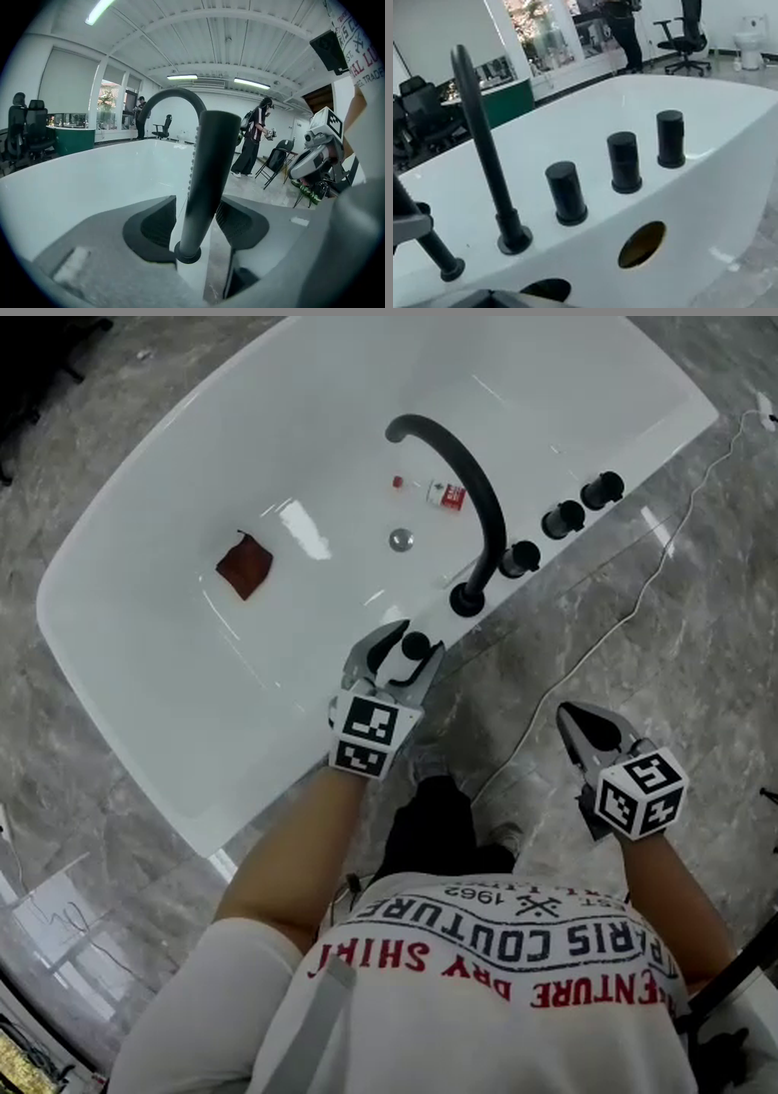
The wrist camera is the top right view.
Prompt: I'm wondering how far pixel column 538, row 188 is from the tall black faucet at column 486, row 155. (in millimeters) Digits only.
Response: 189

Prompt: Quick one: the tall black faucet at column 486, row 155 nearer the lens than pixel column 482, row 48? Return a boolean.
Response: true

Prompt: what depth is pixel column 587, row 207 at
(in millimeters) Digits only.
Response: 331

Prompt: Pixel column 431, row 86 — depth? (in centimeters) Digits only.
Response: 215.6

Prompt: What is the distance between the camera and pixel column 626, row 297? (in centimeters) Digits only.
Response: 37.7

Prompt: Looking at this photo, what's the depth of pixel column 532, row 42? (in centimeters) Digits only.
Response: 331.2

